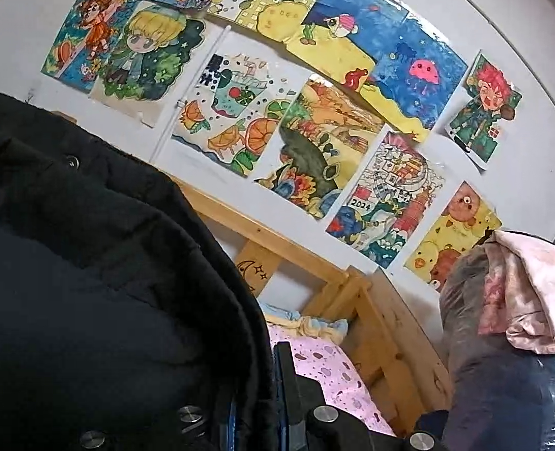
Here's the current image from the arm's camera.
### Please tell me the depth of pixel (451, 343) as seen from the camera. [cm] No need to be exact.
53

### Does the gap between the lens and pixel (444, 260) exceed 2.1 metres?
no

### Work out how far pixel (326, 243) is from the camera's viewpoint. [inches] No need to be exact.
40

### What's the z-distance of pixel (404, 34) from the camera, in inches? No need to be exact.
32

